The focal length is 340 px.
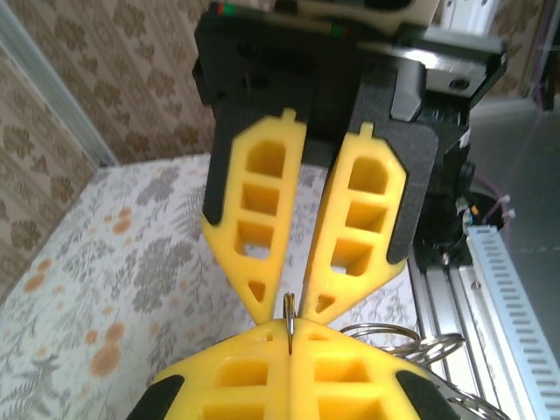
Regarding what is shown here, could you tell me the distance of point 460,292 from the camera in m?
0.438

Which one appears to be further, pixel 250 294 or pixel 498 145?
pixel 498 145

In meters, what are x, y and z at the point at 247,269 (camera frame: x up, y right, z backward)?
(-0.017, -0.010, -0.098)

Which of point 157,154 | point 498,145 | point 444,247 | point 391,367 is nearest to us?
point 391,367

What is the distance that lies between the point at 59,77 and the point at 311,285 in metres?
0.909

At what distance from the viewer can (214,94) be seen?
130 millimetres

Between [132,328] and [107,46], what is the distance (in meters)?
0.574

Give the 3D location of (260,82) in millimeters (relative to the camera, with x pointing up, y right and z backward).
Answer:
(40, -7, -107)

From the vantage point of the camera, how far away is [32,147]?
74.1 centimetres

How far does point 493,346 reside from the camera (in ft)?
1.265

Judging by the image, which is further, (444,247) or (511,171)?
(511,171)

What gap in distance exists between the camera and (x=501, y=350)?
15.02 inches

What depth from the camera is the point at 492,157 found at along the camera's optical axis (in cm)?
59.3

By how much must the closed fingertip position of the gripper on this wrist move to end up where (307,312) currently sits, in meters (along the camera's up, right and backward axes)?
(0.005, 0.005, -0.003)

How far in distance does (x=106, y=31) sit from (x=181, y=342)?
24.63 inches

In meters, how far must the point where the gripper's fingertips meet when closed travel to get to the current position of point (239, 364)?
0.024

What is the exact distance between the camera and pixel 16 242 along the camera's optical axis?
68.6 cm

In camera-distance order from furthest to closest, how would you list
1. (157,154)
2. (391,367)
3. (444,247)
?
(157,154) > (444,247) > (391,367)

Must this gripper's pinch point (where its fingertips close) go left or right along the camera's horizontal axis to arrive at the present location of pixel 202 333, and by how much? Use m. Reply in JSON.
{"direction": "left", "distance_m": 0.115}

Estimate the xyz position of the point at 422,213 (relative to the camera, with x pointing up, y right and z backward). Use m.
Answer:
(-0.005, 0.202, -0.492)

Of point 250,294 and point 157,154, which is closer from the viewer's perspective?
point 250,294

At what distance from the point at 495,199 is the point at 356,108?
1.726 feet

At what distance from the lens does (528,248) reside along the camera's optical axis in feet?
1.509

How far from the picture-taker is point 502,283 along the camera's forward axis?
434mm

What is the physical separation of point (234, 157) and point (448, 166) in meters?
0.379

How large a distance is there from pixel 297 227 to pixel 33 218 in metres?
0.583

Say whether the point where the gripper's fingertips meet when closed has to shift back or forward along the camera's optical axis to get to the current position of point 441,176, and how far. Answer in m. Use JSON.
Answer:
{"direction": "forward", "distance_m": 0.324}
